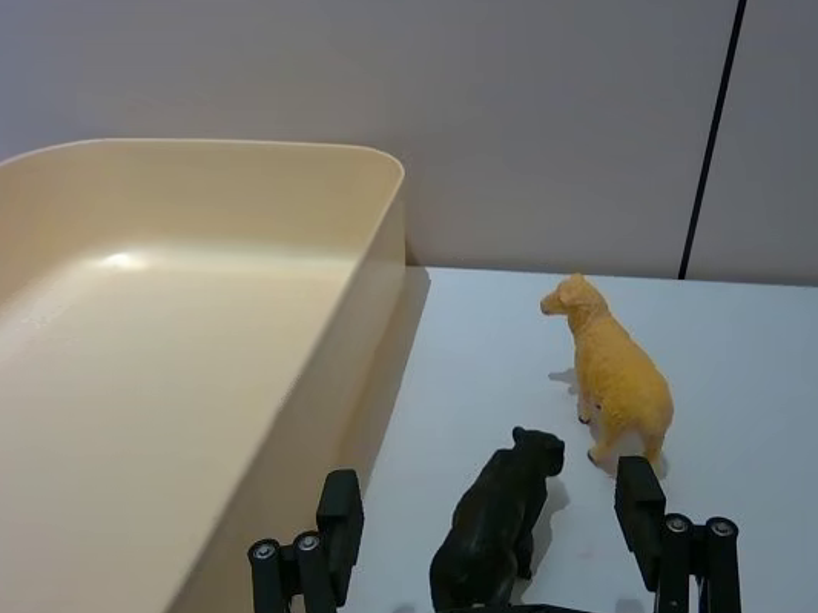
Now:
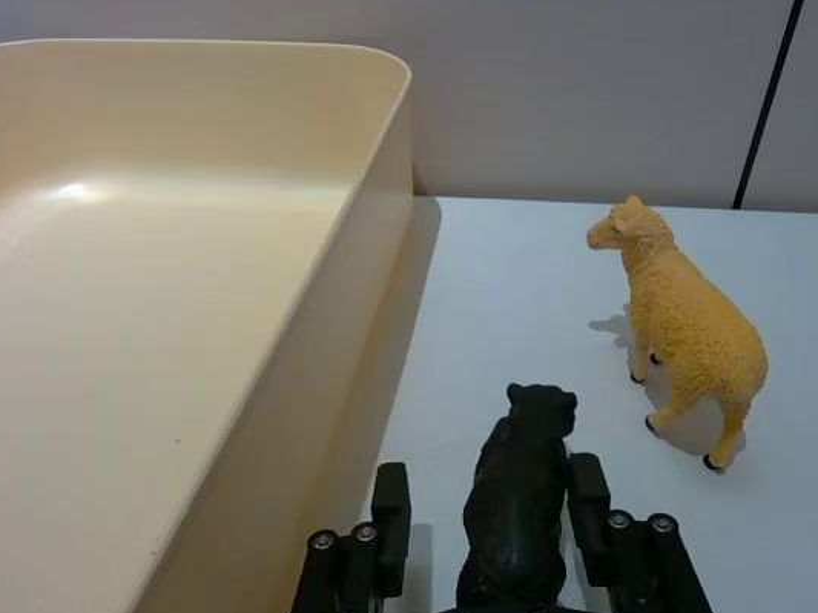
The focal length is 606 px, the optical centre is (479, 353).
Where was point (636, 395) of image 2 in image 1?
[582, 433]
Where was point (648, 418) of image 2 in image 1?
[589, 451]
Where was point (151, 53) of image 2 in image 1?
[192, 149]
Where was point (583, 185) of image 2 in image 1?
[551, 257]
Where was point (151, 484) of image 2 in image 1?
[186, 501]
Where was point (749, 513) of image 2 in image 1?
hidden
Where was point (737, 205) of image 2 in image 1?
[682, 275]
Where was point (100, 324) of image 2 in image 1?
[142, 372]
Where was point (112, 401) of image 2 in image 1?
[153, 435]
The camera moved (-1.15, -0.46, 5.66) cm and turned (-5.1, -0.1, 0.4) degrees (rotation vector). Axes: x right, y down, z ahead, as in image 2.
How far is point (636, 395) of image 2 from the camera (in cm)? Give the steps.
Same point in image 1: (582, 433)
Lens distortion: small
With the camera's turn undone = (582, 433) rotated by (5.1, 0.1, -0.4) degrees = (583, 378)
Shift in x = 583 - 636 = -53 px
Pixels from centre = 583 - 479 = 104 px
Depth = (focal length * move right - pixels from centre * move ahead) / shift = (606 * (-1.15) - 104 * 5.66) / (-53) = (-696.9 - 588.64) / (-53) = -1285.54 / (-53) = 24.3 cm
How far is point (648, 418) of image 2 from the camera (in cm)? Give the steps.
Same point in image 1: (589, 451)
Lens distortion: small
With the camera's turn undone = (589, 451) rotated by (5.1, 0.1, -0.4) degrees = (589, 396)
Shift in x = 589 - 648 = -59 px
Pixels from centre = 589 - 479 = 110 px
Depth = (focal length * move right - pixels from centre * move ahead) / shift = (606 * (-1.15) - 110 * 5.66) / (-59) = (-696.9 - 622.6) / (-59) = -1319.5 / (-59) = 22.4 cm
